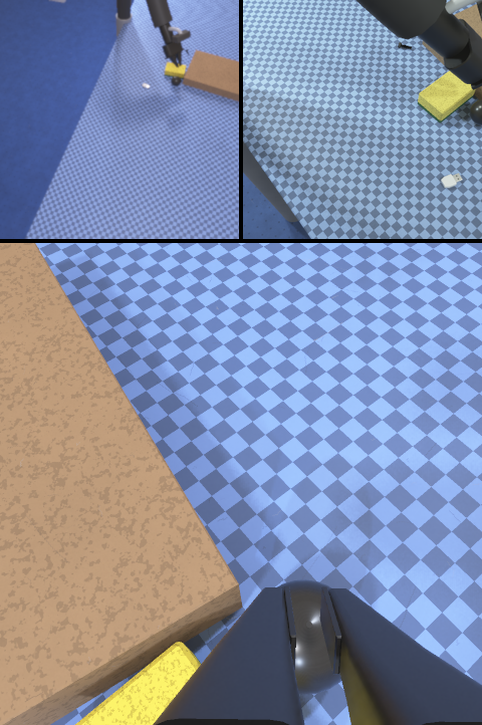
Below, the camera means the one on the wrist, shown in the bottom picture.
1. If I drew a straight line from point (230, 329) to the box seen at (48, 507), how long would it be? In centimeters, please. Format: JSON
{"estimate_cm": 17}
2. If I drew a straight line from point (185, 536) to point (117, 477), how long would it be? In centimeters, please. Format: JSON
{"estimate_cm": 4}
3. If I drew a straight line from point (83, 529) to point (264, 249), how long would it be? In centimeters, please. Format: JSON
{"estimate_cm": 25}
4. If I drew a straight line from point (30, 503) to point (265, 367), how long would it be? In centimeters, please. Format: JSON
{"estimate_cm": 16}
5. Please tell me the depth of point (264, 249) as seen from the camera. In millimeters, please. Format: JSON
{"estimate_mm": 331}
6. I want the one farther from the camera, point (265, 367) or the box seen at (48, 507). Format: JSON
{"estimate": "point (265, 367)"}
